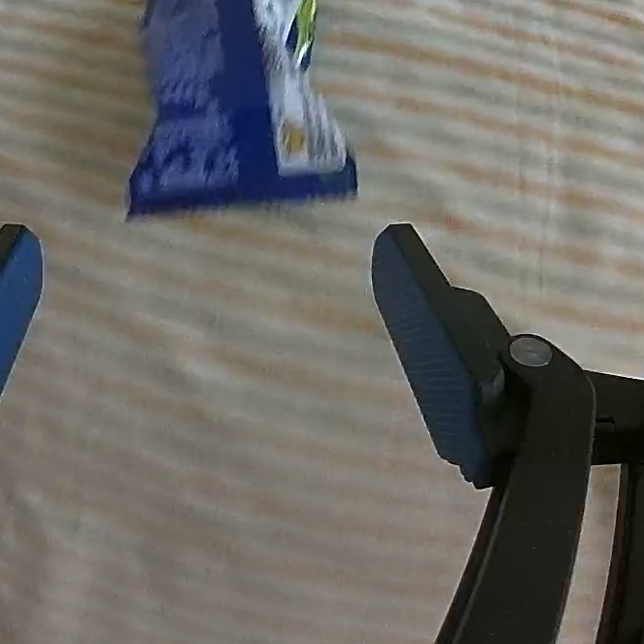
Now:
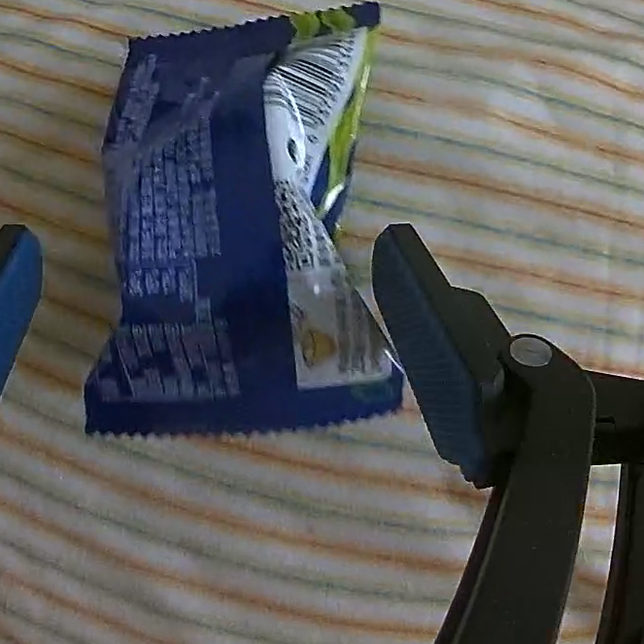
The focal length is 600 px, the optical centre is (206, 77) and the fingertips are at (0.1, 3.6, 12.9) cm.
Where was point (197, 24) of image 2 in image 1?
out of view
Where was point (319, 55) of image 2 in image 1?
out of view
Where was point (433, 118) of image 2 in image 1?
[374, 7]
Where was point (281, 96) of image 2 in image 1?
out of view
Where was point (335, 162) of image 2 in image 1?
[301, 28]
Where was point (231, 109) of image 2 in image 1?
out of view
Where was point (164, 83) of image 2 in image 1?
out of view
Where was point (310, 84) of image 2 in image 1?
out of view
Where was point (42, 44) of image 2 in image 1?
out of view
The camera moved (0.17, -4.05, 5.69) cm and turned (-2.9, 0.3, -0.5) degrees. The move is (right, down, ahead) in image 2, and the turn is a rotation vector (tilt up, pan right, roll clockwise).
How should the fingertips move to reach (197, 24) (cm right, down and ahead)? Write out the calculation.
In image 1: out of view, so can't triangulate
Depth ≈ 15.2 cm
Right of the camera = (x - centre x) · depth / focal length = (197 - 206) · 15.2 / 600 = -0.2 cm
Down from the camera = (y - centre y) · depth / focal length = (24 - 77) · 15.2 / 600 = -1.3 cm
Offset = (right, down, depth) - fingertips = (-0.2, -1.3, 15.2) - (0.1, 3.6, 12.9) = (-0.3, -4.9, 2.3) cm
Would closing now pinch that exact spot? no
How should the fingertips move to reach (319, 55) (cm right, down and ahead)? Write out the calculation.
In image 1: out of view, so can't triangulate
Depth ≈ 11.8 cm
Right of the camera = (x - centre x) · depth / focal length = (319 - 206) · 11.8 / 600 = 2.2 cm
Down from the camera = (y - centre y) · depth / focal length = (55 - 77) · 11.8 / 600 = -0.4 cm
Offset = (right, down, depth) - fingertips = (2.2, -0.4, 11.8) - (0.1, 3.6, 12.9) = (2.1, -4.0, -1.1) cm
Would closing now pinch that exact spot? no
